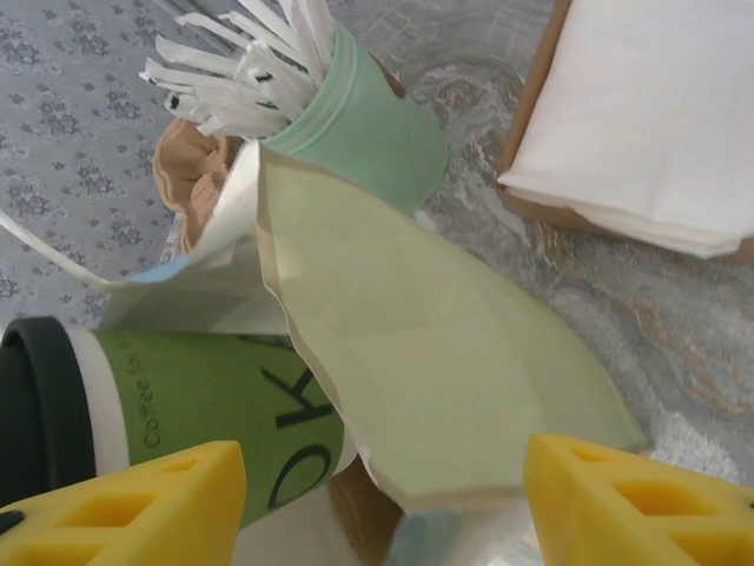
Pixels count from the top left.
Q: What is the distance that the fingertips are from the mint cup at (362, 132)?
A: about 28.0 centimeters
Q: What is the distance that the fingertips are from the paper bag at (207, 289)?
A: about 9.7 centimeters
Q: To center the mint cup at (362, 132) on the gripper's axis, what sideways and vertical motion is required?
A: left 1.2 centimeters, up 2.9 centimeters
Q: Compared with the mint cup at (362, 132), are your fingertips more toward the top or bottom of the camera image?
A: bottom
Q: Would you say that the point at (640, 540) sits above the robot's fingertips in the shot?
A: no
